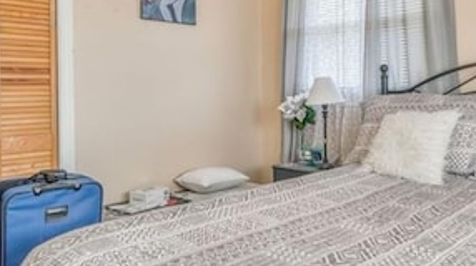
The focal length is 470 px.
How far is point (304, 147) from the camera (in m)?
3.280
